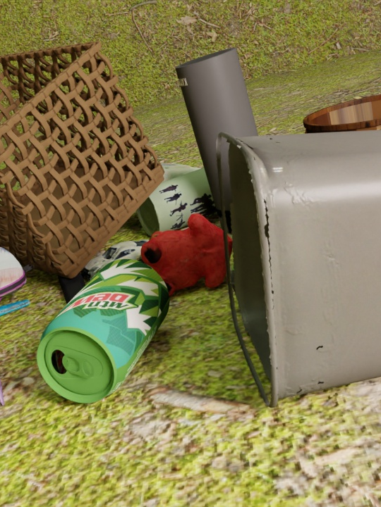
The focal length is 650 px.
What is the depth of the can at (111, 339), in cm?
60.6
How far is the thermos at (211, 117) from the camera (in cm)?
88.2
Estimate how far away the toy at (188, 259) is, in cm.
76.4
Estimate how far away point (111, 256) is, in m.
0.85
